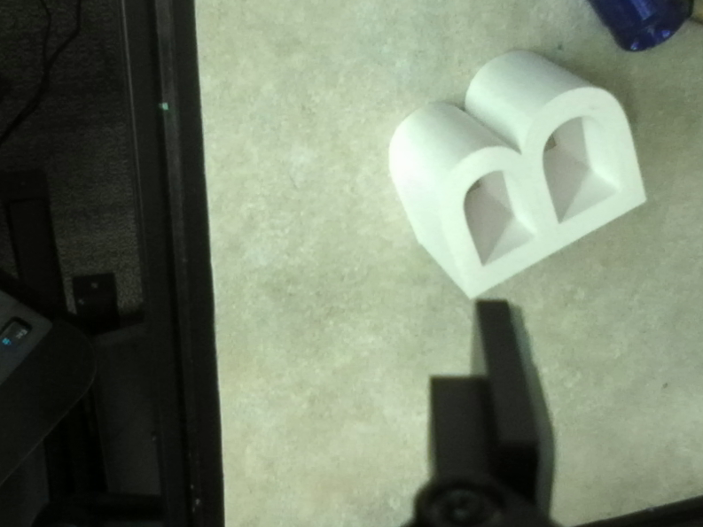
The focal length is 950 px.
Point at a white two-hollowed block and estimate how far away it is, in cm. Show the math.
Position in the image: (516, 175)
Opposite edges: (470, 85), (561, 248)
Size in the image = sqrt((561 - 470)**2 + (248 - 85)**2) = 187 px
True size ~ 5.8 cm
Distance from the camera = focal length * true size / size in the image = 950 * 5.8 / 187 = 29.5 cm
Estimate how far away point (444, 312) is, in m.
0.34
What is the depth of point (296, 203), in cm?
29.6
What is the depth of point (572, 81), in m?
0.27
